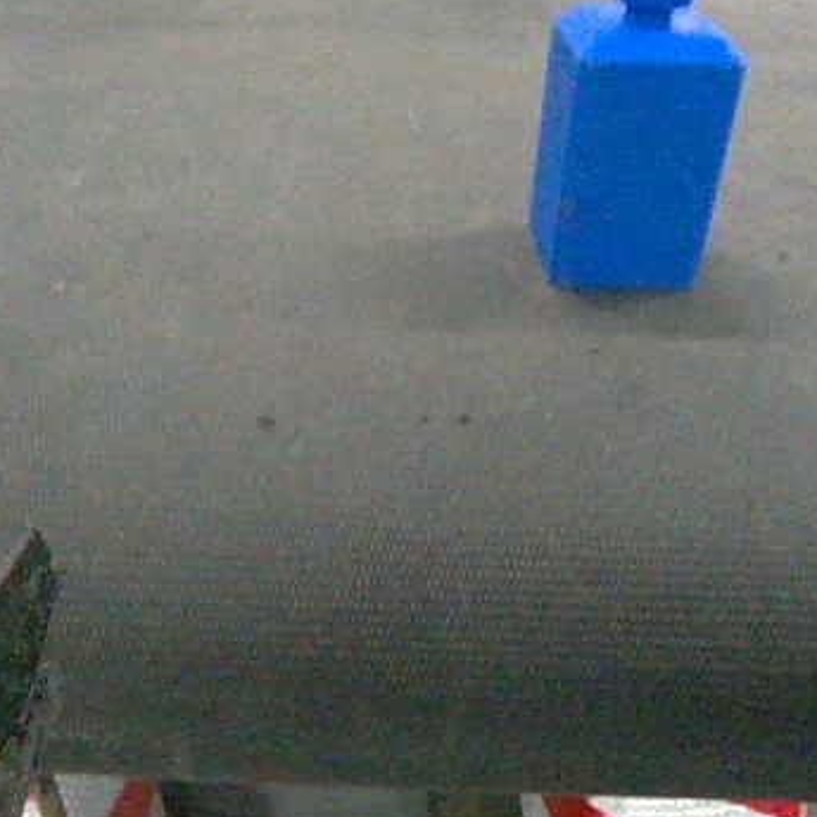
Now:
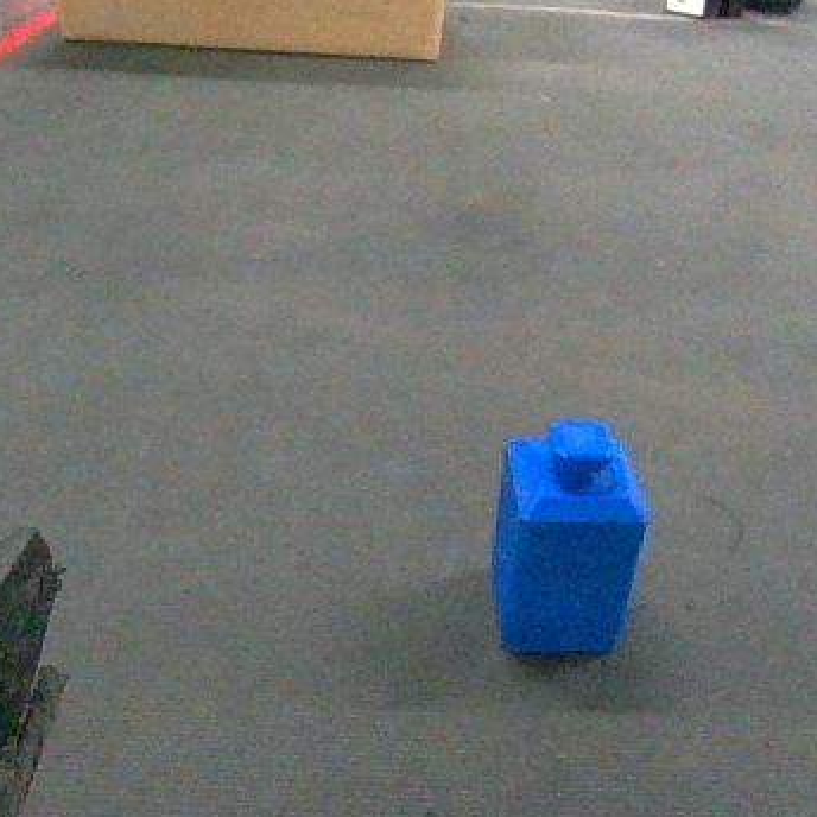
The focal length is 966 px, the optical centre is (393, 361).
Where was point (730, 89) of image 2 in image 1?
out of view
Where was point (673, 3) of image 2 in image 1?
out of view
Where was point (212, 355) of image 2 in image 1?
[191, 76]
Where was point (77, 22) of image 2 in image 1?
out of view
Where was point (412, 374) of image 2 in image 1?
[425, 91]
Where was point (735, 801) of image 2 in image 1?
out of view
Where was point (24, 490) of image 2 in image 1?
out of view
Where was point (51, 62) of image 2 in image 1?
out of view
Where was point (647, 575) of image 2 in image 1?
[724, 231]
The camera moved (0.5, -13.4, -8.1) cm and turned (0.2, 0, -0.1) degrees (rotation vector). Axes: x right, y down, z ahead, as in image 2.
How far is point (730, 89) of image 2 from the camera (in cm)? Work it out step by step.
In image 1: out of view, so can't triangulate
Depth by eye: about 110.3 cm
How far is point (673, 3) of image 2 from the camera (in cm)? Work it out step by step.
In image 1: out of view, so can't triangulate
Depth by eye: about 148.2 cm
